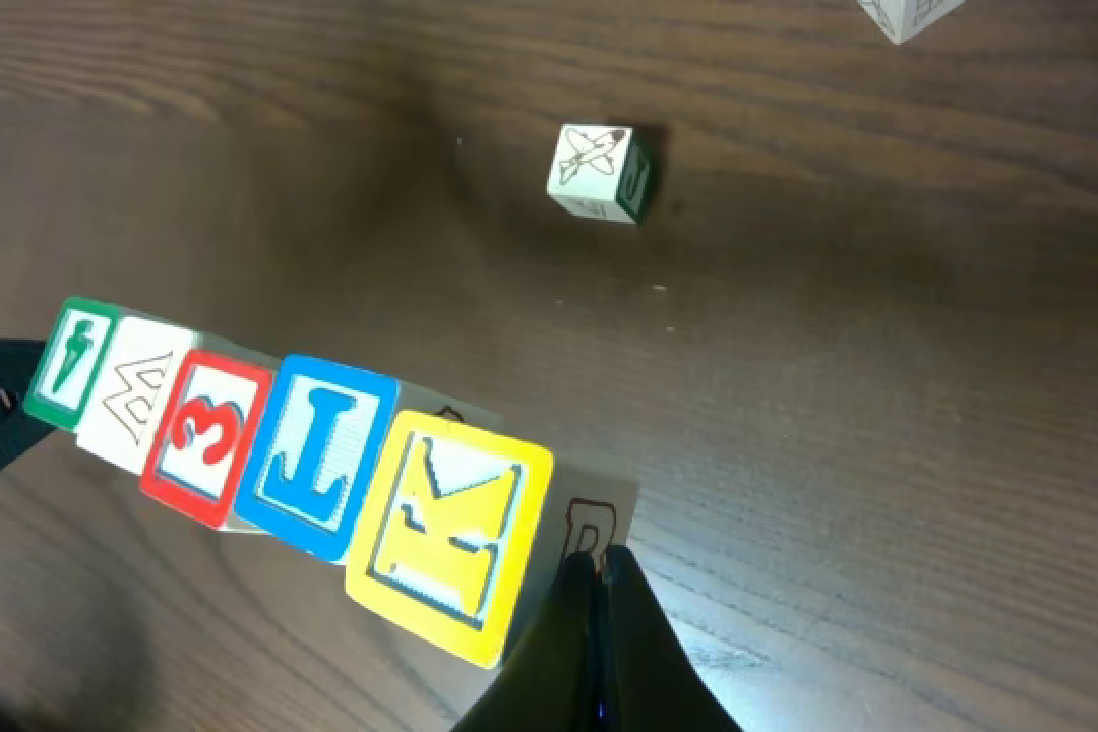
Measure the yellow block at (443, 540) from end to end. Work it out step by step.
Physical size ~ 2.7 cm
Endpoints: (416, 633), (476, 429)
Apparent size = sqrt((476 - 416)**2 + (633 - 429)**2) = 213 px
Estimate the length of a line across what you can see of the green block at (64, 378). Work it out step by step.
Physical size ~ 2.9 cm
Endpoints: (48, 421), (94, 301)
Apparent size = sqrt((94 - 48)**2 + (421 - 301)**2) = 129 px
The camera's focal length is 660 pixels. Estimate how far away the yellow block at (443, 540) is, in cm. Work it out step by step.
Depth = focal length * physical size / apparent size = 660 * 2.7 / 213 = 8.4 cm
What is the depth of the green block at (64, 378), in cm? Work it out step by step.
Depth = focal length * physical size / apparent size = 660 * 2.9 / 129 = 14.8 cm
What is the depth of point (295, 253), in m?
0.341
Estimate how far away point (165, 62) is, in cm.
40.3
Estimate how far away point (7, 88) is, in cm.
46.3
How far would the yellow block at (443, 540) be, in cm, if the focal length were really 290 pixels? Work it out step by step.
Depth = focal length * physical size / apparent size = 290 * 2.7 / 213 = 3.7 cm
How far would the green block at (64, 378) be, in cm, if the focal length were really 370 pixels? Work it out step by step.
Depth = focal length * physical size / apparent size = 370 * 2.9 / 129 = 8.3 cm
